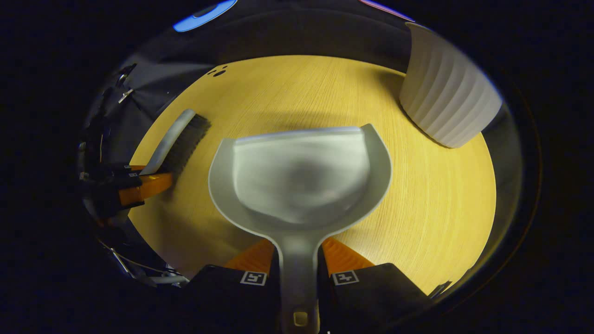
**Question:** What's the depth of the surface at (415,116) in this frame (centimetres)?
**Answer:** 18.2cm

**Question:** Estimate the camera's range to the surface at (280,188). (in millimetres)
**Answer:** 159mm

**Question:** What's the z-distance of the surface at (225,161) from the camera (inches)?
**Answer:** 6.4in

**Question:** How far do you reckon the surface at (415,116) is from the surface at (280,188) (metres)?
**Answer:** 0.258m

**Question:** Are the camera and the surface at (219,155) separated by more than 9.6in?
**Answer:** Nope

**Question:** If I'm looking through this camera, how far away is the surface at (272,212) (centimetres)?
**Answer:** 14.8cm

